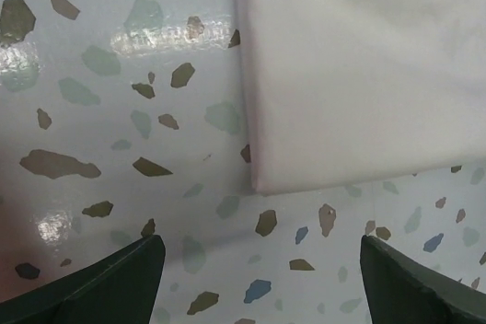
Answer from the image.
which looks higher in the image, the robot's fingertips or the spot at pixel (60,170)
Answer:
In the image, the spot at pixel (60,170) appears higher than the robot's fingertips.
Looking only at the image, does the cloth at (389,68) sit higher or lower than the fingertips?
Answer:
The cloth at (389,68) is higher in the image.
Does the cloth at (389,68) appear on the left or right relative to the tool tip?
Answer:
From what I can see, right.
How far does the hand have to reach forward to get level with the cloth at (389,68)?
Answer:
Approx. 0.11 meters.
